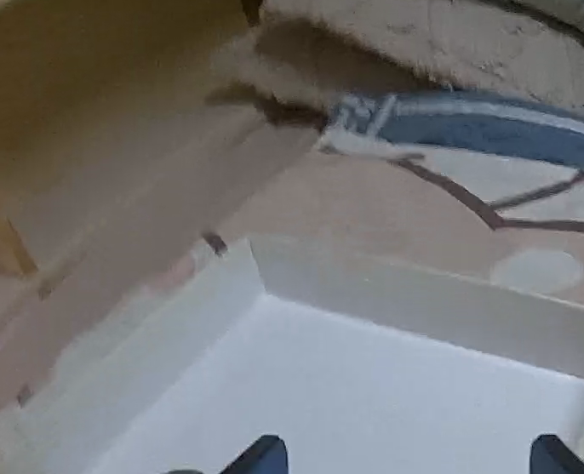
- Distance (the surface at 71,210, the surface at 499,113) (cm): 48.1
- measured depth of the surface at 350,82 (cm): 69.2
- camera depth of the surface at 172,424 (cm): 39.0
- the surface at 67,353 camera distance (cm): 44.1
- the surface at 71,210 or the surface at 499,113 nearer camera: surface at 499,113
